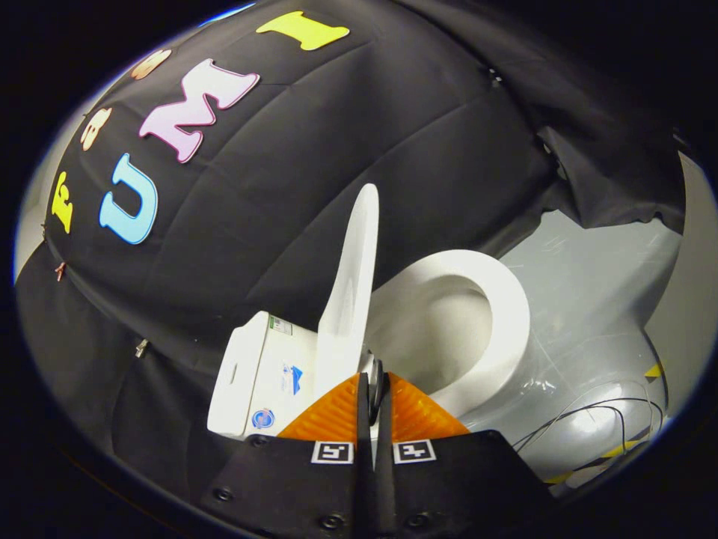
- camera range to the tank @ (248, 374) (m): 0.426
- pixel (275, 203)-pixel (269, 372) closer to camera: pixel (269, 372)
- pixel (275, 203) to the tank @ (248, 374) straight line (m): 0.546
